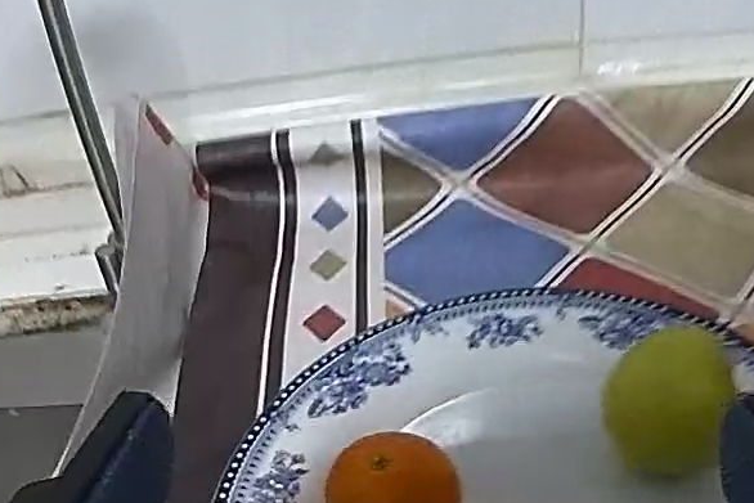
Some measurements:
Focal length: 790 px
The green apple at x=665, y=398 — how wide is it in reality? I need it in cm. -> 4.4 centimetres
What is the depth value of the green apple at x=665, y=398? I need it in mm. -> 234 millimetres
